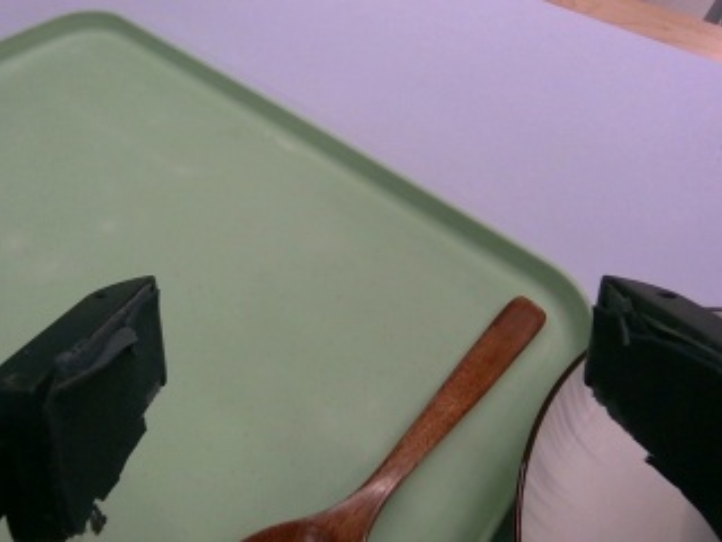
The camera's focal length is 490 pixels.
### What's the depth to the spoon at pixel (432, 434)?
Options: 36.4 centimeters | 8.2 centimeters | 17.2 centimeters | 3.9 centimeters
17.2 centimeters

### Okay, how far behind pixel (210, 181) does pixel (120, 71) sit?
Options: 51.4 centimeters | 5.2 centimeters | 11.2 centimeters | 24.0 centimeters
5.2 centimeters

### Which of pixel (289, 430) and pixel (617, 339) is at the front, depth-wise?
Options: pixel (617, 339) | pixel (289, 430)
pixel (617, 339)

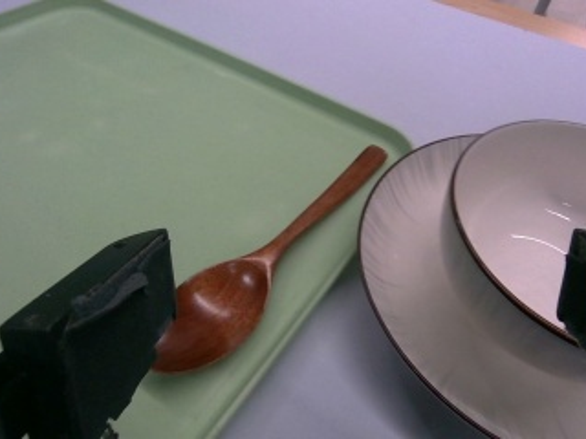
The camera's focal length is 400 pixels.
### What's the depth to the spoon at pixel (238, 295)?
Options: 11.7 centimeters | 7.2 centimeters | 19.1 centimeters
19.1 centimeters

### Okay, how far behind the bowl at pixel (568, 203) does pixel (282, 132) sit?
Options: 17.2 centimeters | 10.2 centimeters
10.2 centimeters

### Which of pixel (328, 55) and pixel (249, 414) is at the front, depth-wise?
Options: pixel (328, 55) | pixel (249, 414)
pixel (249, 414)

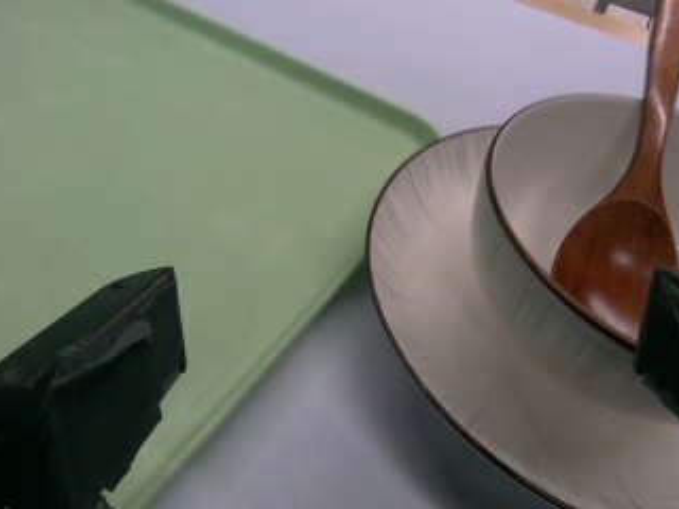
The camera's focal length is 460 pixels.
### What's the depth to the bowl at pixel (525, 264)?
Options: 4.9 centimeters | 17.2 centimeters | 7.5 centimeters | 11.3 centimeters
11.3 centimeters

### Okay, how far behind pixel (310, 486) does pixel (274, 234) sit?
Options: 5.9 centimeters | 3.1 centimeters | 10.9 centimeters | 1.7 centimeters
5.9 centimeters

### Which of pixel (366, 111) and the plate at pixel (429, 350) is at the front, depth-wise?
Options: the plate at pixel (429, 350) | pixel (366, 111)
the plate at pixel (429, 350)

